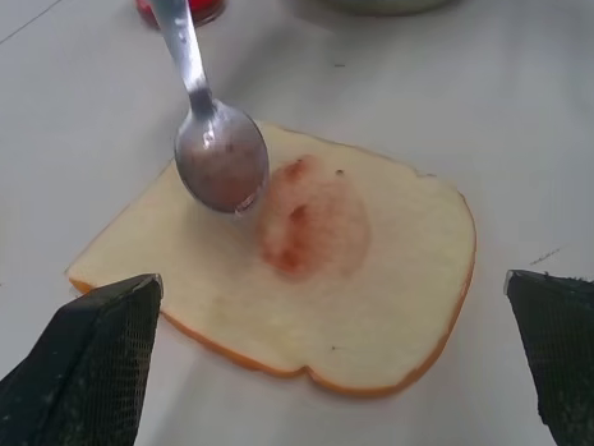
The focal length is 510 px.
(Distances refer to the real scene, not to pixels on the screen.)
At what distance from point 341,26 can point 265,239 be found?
0.18 metres

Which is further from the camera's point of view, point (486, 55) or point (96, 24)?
point (96, 24)

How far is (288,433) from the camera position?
0.15 m

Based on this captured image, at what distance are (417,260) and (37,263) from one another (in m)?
0.15

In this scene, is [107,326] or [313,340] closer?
[107,326]

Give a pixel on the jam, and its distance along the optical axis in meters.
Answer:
(311, 211), 0.202 meters

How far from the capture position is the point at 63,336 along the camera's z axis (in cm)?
6.9

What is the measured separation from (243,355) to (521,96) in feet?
0.63

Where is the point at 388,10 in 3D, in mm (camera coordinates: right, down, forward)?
(55, -128, 308)

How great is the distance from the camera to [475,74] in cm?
27.0

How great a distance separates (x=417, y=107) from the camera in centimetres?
25.5

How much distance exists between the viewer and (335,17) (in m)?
0.32

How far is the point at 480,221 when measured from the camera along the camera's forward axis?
20.4 cm

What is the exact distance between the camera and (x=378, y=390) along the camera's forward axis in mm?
154

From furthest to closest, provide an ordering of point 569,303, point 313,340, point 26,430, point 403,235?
point 403,235 → point 313,340 → point 569,303 → point 26,430

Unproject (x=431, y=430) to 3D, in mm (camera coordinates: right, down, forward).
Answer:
(41, 63, 151)

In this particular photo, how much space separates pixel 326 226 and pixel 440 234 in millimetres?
43

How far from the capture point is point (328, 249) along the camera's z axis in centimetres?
18.9
